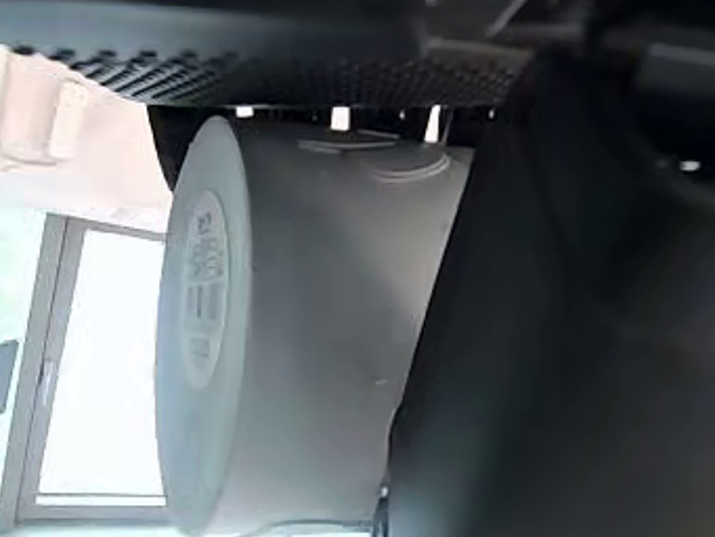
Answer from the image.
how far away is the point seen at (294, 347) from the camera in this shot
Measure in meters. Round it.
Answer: 0.08 metres
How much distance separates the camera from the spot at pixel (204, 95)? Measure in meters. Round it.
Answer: 0.08 metres
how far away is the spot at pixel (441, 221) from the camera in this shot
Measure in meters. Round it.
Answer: 0.08 metres
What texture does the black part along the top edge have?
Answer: Small raised ridges or bumps
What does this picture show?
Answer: A pale grey, rounded object with a label on its flat end sits close to the camera among dark gripper parts, with a bright window behind it.
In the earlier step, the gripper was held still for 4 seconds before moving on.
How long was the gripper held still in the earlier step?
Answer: It was held still for 4 seconds.
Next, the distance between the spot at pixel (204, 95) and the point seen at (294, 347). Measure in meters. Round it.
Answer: 0.04 metres
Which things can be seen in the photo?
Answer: A pale grey rounded object, black gripper parts, a window with a grey frame and a light-coloured wall are in view.
